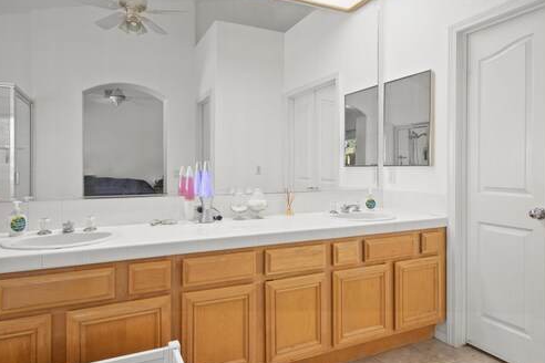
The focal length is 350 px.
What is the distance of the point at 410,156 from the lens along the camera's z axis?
8.84 feet

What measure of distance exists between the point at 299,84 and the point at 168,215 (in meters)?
1.33

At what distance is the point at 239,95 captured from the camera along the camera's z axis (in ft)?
7.76

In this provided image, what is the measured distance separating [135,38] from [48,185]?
977 millimetres

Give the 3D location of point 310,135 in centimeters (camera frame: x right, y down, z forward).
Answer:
(28, -35, 268)

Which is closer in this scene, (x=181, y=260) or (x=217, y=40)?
(x=181, y=260)

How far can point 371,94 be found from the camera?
9.40 feet

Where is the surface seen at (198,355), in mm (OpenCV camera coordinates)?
(-351, 818, 1662)

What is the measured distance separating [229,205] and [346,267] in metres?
0.81

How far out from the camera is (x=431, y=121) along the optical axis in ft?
8.37

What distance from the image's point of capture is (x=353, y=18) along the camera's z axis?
2.86 metres

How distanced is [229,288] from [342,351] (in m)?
0.94

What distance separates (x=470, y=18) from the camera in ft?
7.54

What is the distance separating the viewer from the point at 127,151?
6.51ft

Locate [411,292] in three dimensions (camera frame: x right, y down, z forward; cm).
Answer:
(86, 70, 234)

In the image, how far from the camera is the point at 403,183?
2.77m

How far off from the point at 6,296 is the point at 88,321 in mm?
323

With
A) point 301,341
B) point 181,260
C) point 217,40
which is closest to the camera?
point 181,260

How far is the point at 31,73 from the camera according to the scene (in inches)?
69.8

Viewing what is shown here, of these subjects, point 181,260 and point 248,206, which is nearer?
point 181,260

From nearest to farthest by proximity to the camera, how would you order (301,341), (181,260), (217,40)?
(181,260) < (301,341) < (217,40)

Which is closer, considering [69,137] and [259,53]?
[69,137]

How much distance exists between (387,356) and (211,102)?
196 centimetres
